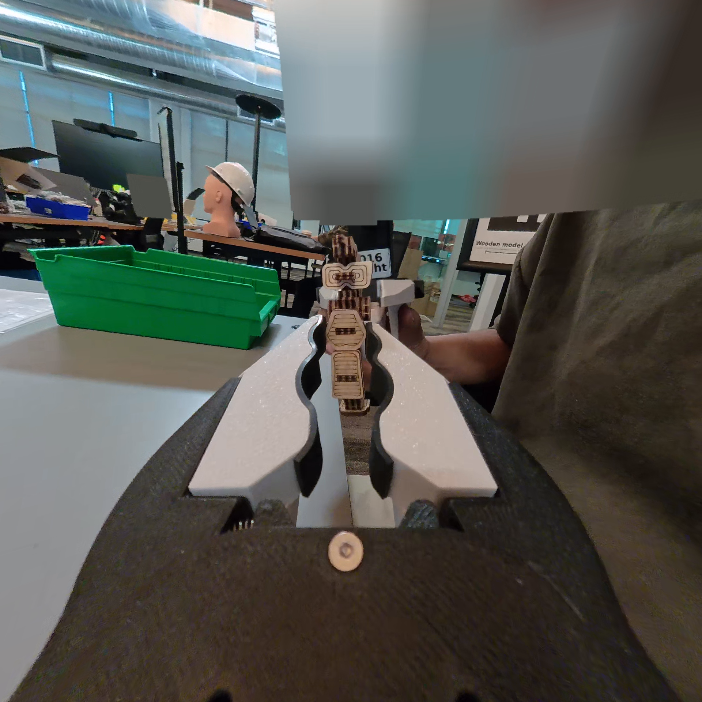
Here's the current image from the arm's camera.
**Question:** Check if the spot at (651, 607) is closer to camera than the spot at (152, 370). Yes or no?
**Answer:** Yes

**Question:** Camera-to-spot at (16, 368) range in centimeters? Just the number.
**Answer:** 30.6

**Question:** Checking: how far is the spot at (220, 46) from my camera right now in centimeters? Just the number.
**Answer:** 361.3

